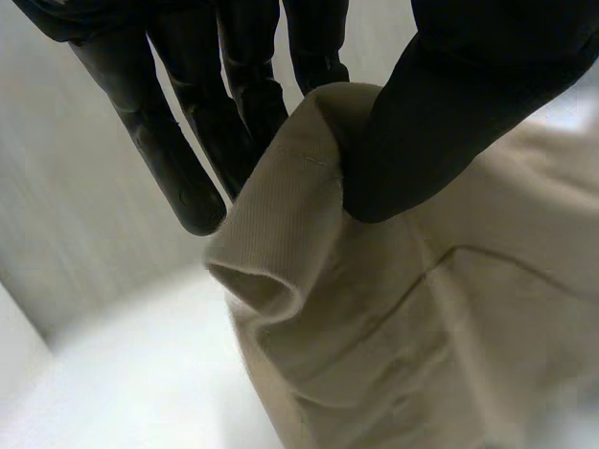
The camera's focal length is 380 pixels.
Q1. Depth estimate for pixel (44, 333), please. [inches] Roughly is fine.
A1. It's roughly 27 in from the lens.

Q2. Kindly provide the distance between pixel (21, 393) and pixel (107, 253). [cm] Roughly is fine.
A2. Around 25 cm, point to point.

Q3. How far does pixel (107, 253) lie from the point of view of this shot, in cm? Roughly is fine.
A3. The camera is 70 cm from pixel (107, 253).

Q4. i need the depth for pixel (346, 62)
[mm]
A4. The depth is 760 mm.

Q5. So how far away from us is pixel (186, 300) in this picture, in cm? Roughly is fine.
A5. About 64 cm.

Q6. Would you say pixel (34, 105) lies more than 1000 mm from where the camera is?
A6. nope

